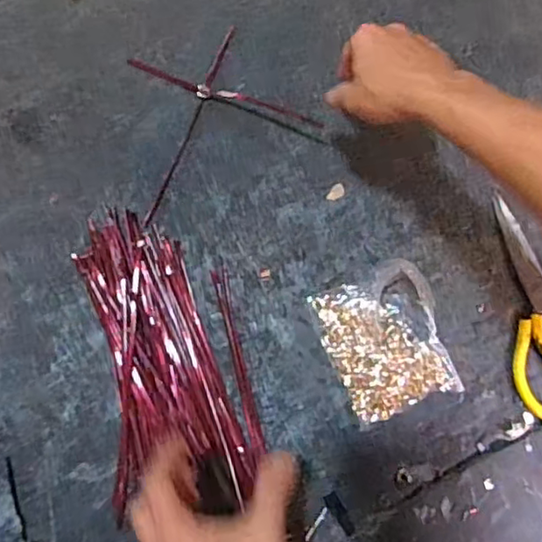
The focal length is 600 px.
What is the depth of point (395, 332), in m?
0.585
